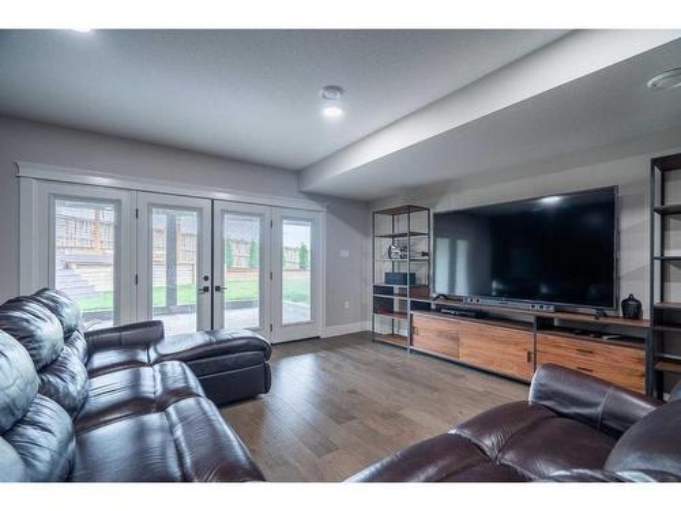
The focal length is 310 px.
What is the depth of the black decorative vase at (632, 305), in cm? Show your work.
Endpoints: (631, 293), (631, 319)
Real size ≈ 21.7 cm
Apparent size = 319 − 293 = 26 px
Depth = focal length × real size / apparent size = 310 × 21.7 / 26 = 258.7 cm
